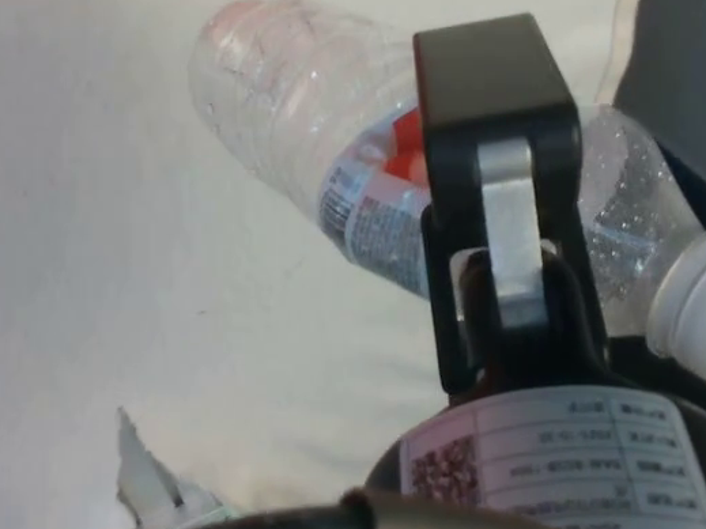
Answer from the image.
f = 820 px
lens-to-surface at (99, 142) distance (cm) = 48.8
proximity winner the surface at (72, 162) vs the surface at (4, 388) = surface at (72, 162)
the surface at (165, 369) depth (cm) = 63.1
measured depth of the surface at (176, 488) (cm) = 73.8
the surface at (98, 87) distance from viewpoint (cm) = 46.6
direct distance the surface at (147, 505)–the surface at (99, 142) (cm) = 37.1
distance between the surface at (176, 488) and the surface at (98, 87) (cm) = 40.3
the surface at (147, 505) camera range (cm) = 72.8
